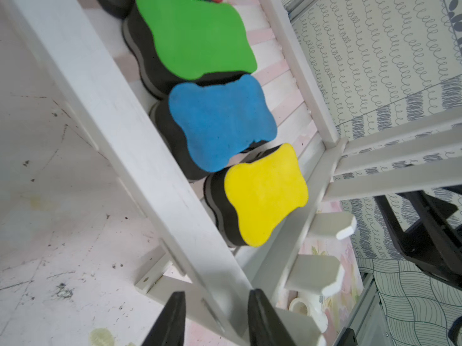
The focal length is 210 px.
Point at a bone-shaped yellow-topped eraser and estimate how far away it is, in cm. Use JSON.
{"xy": [265, 192], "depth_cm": 12.4}
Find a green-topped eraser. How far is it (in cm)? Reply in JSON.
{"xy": [196, 35], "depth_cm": 11.2}
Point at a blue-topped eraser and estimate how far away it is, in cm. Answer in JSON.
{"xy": [219, 123], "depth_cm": 11.2}
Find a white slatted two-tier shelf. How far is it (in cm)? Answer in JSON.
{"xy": [121, 130], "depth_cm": 7.3}
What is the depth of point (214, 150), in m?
0.106
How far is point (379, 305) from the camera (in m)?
0.568
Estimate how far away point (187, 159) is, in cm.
9.9
